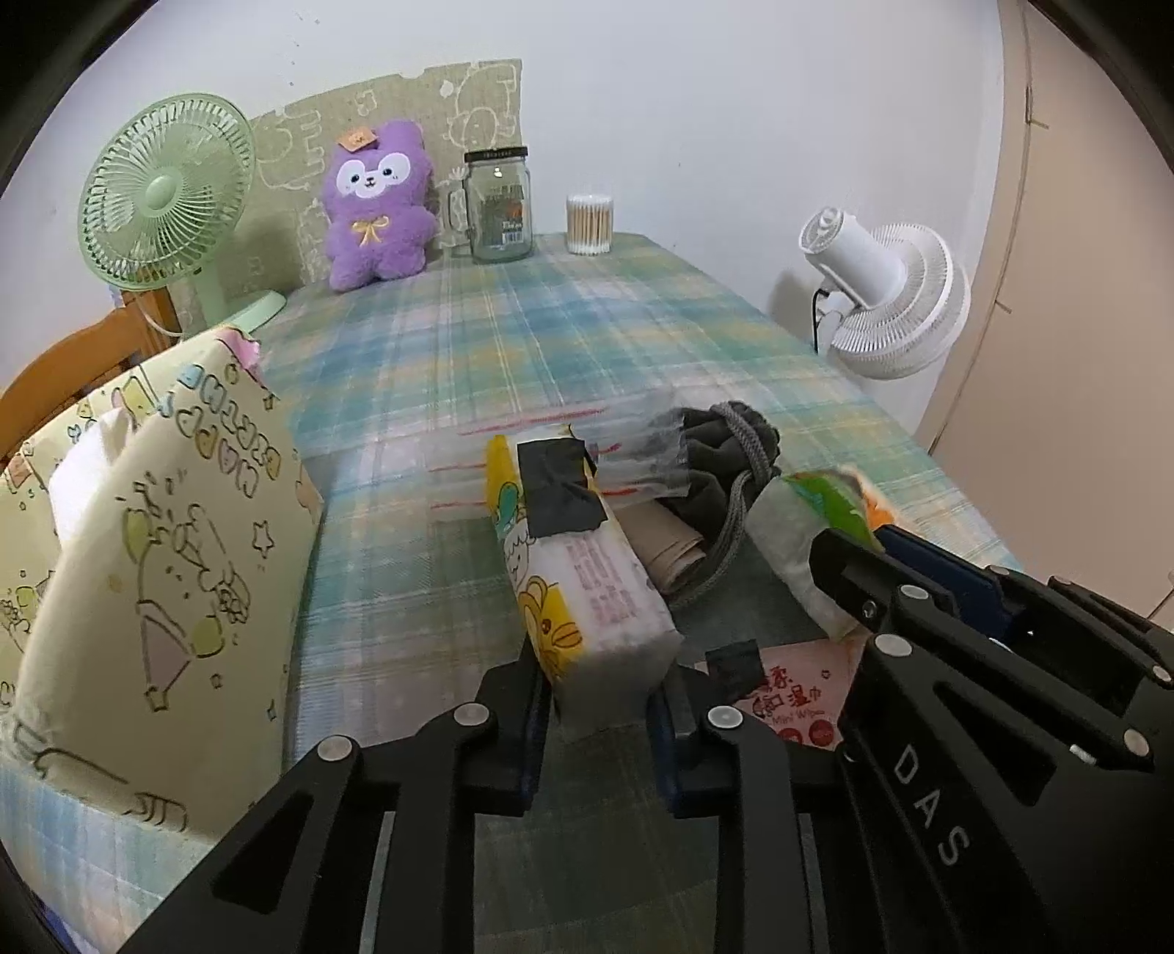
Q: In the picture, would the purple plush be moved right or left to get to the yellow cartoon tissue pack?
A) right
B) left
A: A)
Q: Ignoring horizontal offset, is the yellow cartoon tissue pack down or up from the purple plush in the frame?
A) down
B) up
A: A)
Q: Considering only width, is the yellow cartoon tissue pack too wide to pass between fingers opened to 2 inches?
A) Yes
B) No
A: B)
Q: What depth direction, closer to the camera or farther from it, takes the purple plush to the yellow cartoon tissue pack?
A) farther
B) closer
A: B)
